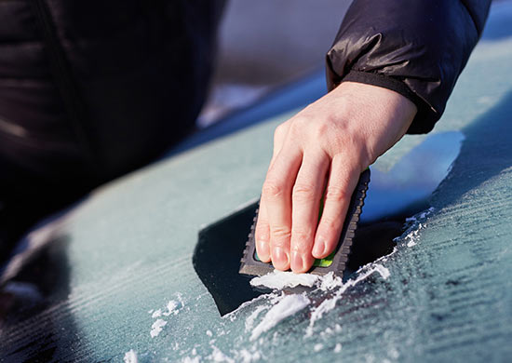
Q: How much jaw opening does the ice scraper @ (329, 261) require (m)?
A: 0.105 m
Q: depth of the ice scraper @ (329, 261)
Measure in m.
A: 0.562 m
